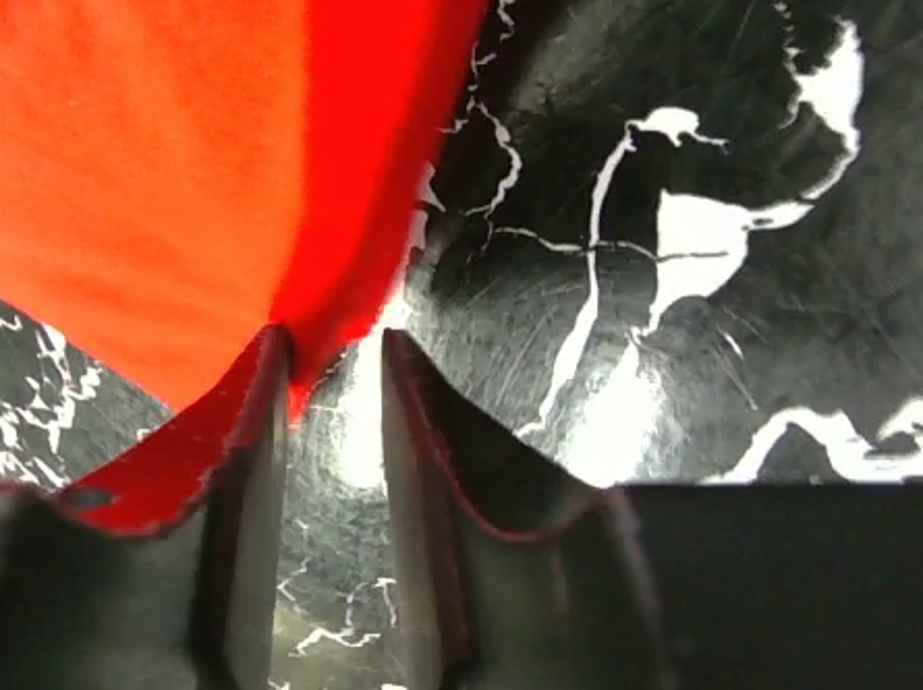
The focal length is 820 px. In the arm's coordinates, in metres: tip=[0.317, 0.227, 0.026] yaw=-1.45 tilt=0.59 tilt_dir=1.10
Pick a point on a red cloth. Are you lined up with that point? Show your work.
Red cloth: at (100, 13)
Spot straight below the gripper: (356, 317)
Gap right in the picture ≈ -0.049 m
Gap up in the picture ≈ 0.054 m
Picture right, in the arm's axes = (cos(yaw), sin(yaw)) = (cos(-1.45), sin(-1.45)) = (0.121, -0.993)
Picture up, in the arm's axes = (-sin(yaw), cos(yaw)) = (0.993, 0.121)
Move = gap right · picture right + gap up · picture up = -0.049 · (0.121, -0.993) + 0.054 · (0.993, 0.121) = (0.048, 0.055) m
Target = tip + move = (0.317, 0.227) + (0.048, 0.055) = (0.365, 0.282) m
Distance to move = √(0.048² + 0.055²) = 0.073 m
Lined up (within 0.02 m)? 0.073 ≥ 0.02, so no
